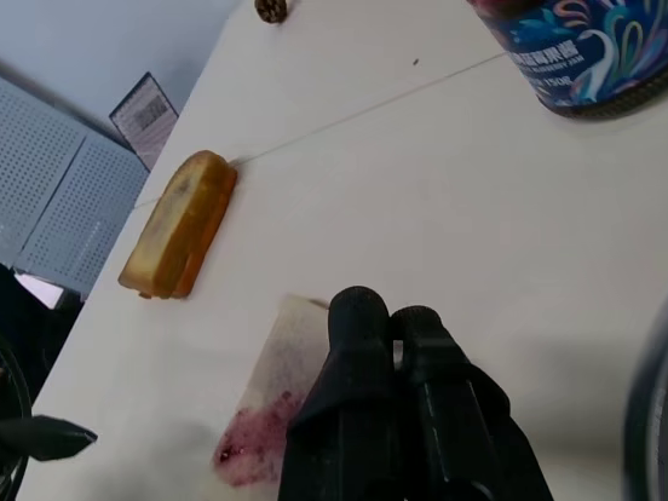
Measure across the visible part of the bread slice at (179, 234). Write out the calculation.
Real size ≈ 13.8 cm
Endpoints: (148, 297), (220, 156)
Apparent size = √((220 - 148)² + (297 - 156)²) = 158 px
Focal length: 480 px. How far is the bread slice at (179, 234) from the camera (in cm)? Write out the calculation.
Depth = focal length × real size / apparent size = 480 × 13.8 / 158 = 41.9 cm
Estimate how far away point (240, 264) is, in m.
0.347
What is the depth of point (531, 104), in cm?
20.2
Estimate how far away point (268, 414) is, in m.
0.224
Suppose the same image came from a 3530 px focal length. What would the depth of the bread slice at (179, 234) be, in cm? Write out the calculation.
Depth = focal length × real size / apparent size = 3530 × 13.8 / 158 = 308.3 cm
